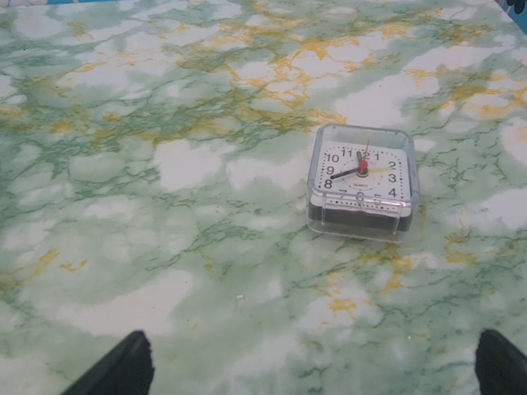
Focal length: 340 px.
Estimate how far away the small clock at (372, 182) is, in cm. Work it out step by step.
True size ≈ 5.9 cm
Opposite edges: (308, 174), (419, 189)
Size in pixels = sqrt((419 - 308)^2 + (189 - 174)^2) = 112 px
Depth = focal length * true size / size in pixels = 340 * 5.9 / 112 = 17.9 cm
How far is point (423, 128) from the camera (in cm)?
24.5
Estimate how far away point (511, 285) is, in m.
0.175
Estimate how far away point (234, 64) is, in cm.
29.1
